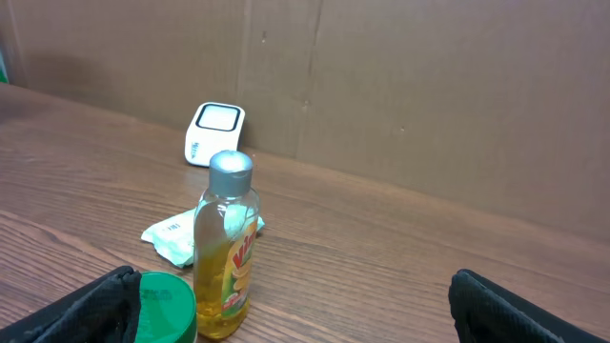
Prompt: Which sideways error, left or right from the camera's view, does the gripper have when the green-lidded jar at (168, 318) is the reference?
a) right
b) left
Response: a

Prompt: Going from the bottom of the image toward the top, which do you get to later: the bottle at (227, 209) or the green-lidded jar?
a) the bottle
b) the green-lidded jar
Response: a

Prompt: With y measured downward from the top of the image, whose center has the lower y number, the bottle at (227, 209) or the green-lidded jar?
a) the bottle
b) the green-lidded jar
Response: a

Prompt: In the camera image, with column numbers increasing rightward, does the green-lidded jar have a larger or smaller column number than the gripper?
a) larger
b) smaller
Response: b

